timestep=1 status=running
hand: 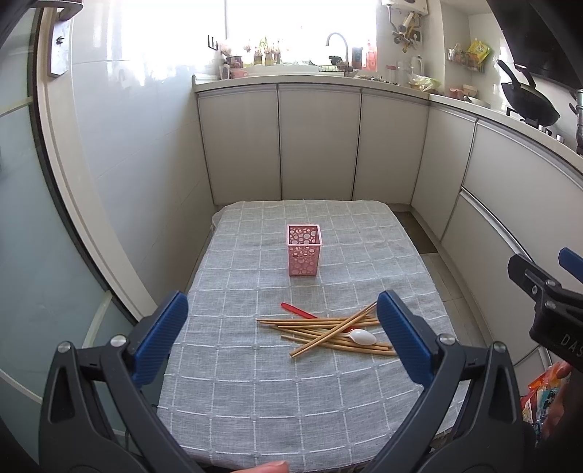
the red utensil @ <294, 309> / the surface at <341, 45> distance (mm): 1434
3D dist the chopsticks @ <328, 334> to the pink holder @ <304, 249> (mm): 181
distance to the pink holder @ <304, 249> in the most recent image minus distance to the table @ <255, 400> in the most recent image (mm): 184
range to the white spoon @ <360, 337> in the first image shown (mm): 359
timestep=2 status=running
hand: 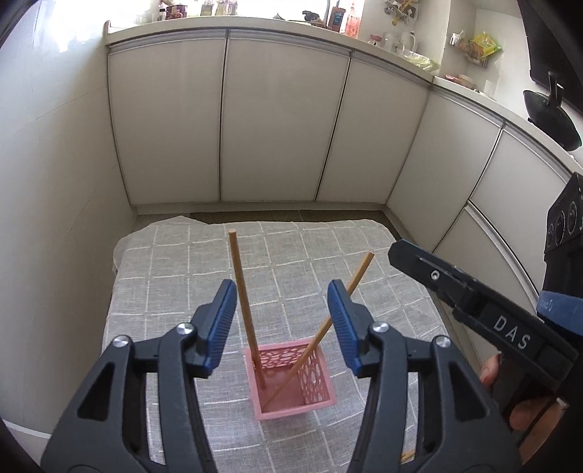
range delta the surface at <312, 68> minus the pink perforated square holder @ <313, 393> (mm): 365
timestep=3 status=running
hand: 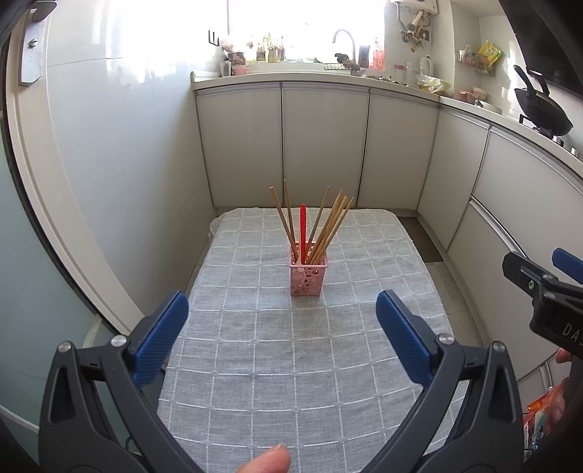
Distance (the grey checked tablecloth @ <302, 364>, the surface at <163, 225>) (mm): 617
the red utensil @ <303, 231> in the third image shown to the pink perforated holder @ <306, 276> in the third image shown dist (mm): 90
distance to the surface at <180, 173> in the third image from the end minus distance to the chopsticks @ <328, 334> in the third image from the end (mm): 454
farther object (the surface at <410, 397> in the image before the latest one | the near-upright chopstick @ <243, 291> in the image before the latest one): surface at <410, 397> in the image before the latest one
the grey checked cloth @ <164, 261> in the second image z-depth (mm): 354
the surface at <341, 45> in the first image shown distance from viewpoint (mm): 993
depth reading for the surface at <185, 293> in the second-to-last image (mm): 321
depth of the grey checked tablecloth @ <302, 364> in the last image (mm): 345
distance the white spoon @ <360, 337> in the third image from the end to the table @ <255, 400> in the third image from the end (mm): 215
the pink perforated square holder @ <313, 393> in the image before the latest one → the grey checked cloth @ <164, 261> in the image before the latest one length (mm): 310
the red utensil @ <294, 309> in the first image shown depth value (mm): 435
